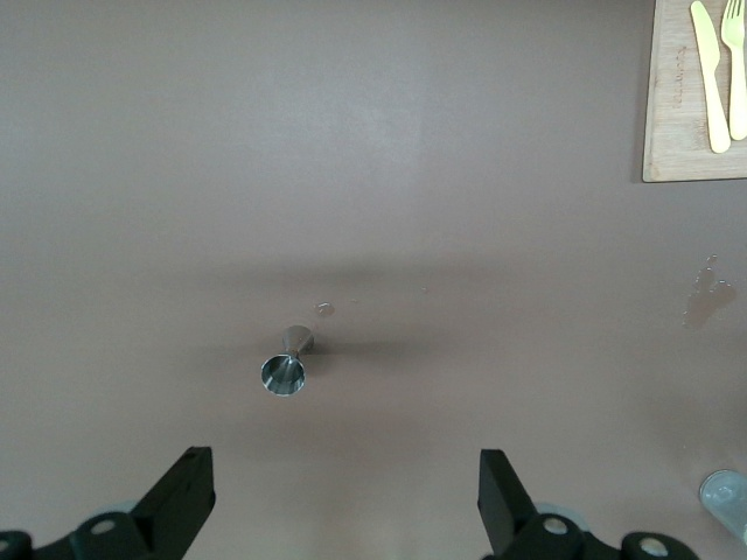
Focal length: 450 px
**Question:** Does the metal jigger at [284, 376] lie left or right of the jaws?
Options: right | left
**Answer:** left

**Question:** Moving forward 190 millimetres along where it's aimed, does the hand stay short of the metal jigger at [284, 376]?
Options: No | Yes
**Answer:** Yes

